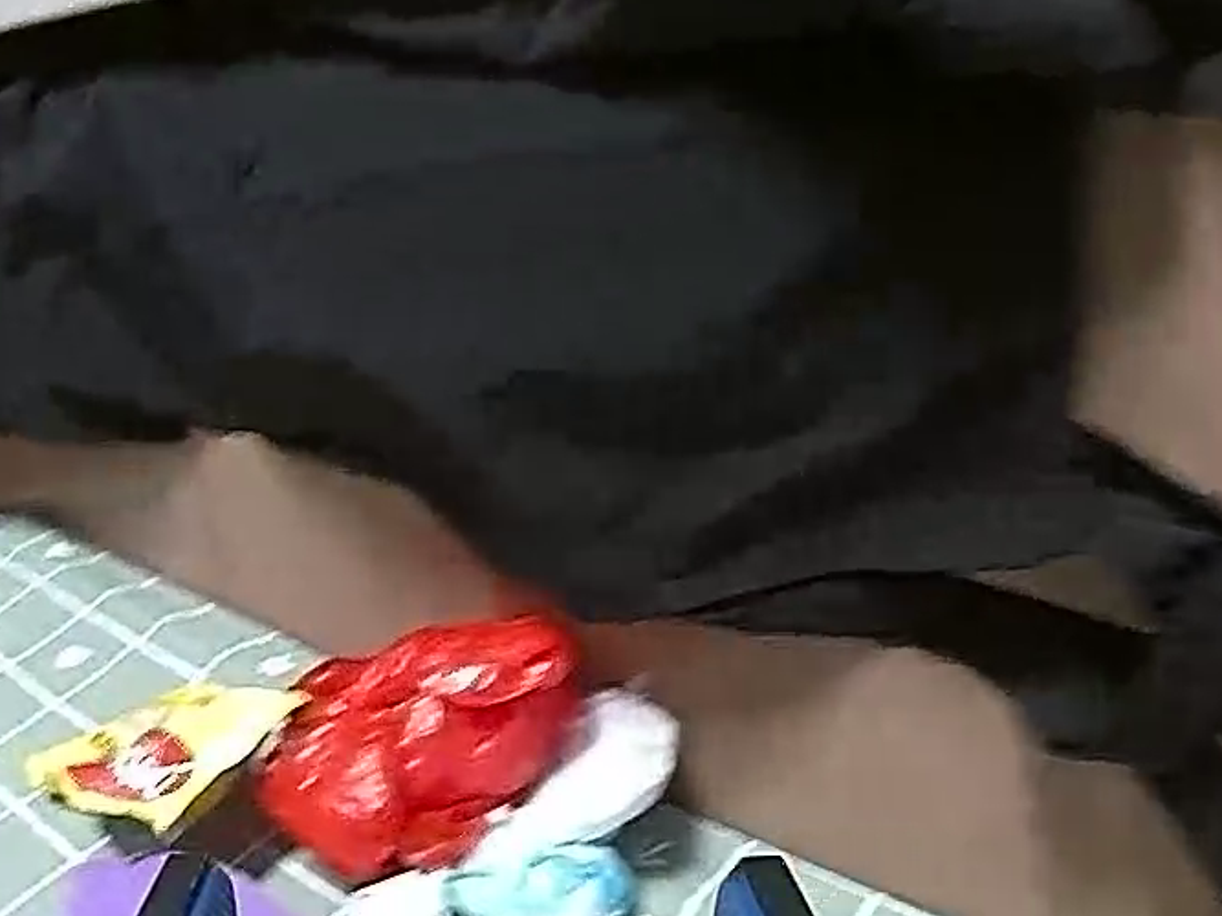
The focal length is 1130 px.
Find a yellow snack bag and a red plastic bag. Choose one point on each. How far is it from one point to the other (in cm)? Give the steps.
Yellow snack bag: at (187, 737), depth ~ 36.4 cm
Red plastic bag: at (422, 737), depth ~ 34.3 cm
Difference across the image ~ 7.9 cm
Depth difference = 36.4 - 34.3 = 2.1 cm
Total distance = sqrt(difference across the image**2 + depth difference**2) = sqrt(7.9**2 + 2.1**2) = 8.2 cm
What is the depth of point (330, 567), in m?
0.464
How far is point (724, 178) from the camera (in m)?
0.248
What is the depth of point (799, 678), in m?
0.331
